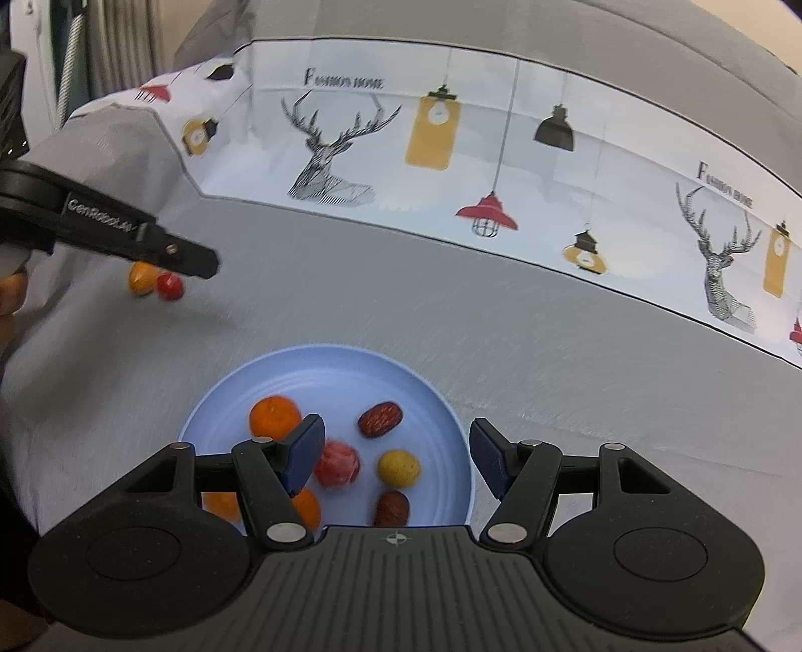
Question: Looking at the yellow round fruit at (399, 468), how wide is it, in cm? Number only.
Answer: 2.9

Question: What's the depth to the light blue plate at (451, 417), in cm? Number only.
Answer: 24.9

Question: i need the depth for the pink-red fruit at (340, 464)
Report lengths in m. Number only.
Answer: 0.219

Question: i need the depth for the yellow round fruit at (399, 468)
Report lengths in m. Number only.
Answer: 0.227

